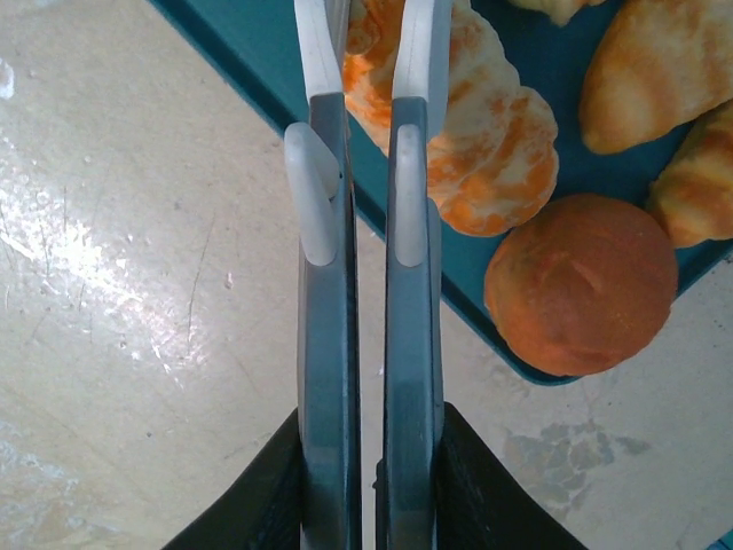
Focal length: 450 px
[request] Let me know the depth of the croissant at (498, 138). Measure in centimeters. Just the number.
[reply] 15.1
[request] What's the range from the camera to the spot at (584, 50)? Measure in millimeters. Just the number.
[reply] 208
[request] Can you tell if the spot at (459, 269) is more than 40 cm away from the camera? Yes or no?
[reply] no
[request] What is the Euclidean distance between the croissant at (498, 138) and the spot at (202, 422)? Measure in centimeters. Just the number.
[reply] 20.6
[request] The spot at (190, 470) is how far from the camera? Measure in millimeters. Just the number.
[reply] 251
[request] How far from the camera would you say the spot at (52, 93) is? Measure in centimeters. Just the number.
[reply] 17.9
